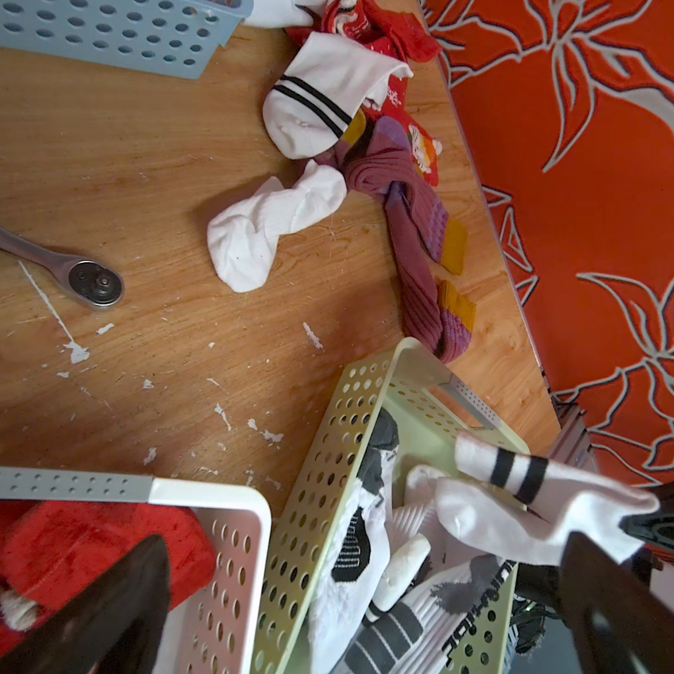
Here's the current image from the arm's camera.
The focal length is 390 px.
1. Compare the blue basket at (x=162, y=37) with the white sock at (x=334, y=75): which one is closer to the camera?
the blue basket
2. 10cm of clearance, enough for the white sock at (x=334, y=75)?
yes
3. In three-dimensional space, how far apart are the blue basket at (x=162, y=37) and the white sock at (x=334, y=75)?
14.1cm
